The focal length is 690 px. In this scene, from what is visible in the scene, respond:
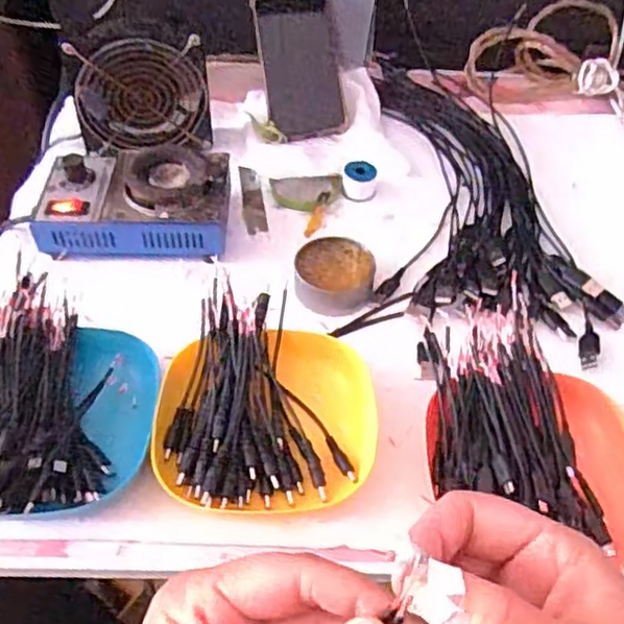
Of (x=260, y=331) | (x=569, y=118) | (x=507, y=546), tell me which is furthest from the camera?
(x=569, y=118)

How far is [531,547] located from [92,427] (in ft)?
1.008

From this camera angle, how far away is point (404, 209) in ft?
2.046

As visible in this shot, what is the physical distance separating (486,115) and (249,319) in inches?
15.60

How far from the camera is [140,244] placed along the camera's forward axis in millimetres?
559

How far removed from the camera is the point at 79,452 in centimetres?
43.5

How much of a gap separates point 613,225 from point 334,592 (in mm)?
489

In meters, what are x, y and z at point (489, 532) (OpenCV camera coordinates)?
(0.063, 0.078, 0.241)

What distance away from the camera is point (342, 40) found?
0.739 metres

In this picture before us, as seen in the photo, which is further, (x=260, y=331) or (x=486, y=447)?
(x=260, y=331)

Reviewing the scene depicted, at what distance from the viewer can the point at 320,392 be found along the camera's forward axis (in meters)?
0.469

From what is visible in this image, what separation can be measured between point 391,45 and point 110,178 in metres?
0.365

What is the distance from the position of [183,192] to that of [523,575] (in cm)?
41.4

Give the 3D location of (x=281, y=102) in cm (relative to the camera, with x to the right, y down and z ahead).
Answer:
(-3.3, -22.7, 76.0)

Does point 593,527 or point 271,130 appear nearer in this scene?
point 593,527

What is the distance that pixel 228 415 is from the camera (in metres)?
0.441

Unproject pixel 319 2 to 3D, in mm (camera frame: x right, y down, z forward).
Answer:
(8, -321, 728)

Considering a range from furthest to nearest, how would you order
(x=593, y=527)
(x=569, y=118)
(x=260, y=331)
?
(x=569, y=118), (x=260, y=331), (x=593, y=527)

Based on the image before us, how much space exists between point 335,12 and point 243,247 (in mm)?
307

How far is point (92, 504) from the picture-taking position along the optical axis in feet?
1.379

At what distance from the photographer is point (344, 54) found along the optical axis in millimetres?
744

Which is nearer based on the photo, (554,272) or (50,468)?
(50,468)

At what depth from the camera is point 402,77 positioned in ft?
2.512
